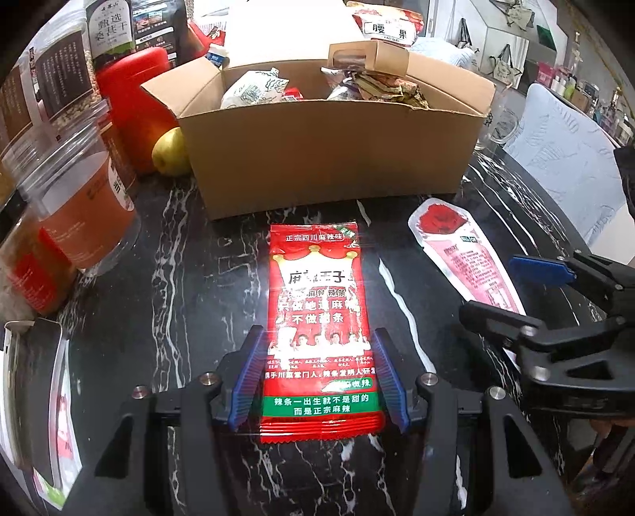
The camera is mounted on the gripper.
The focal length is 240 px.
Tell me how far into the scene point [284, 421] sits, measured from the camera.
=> around 3.8 in
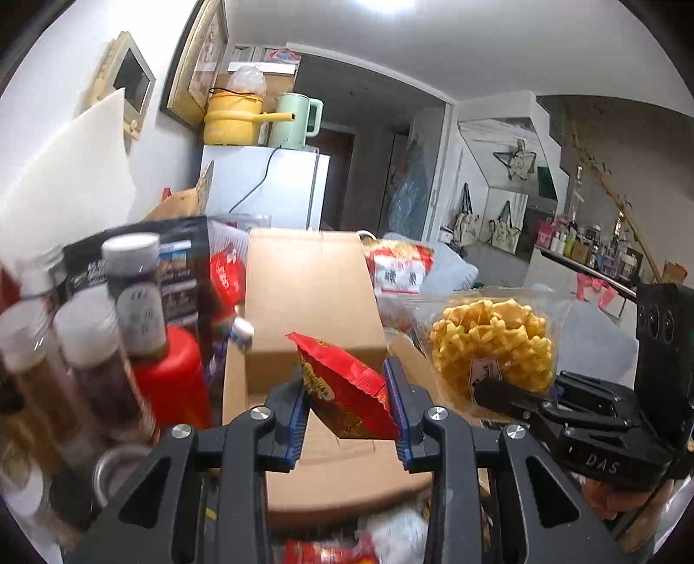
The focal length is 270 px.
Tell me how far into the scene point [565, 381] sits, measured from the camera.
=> around 5.4 in
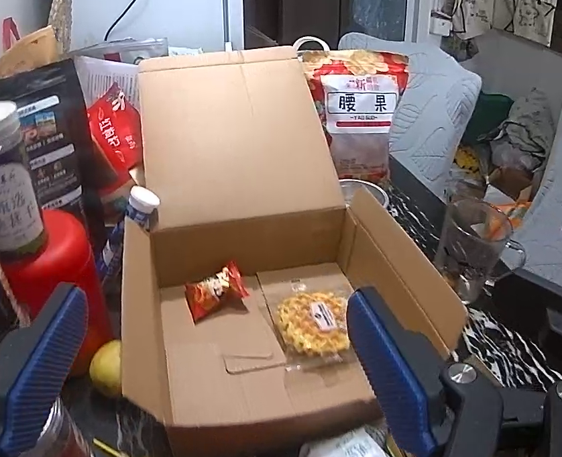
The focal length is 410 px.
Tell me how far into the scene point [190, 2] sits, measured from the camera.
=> around 36.9 in
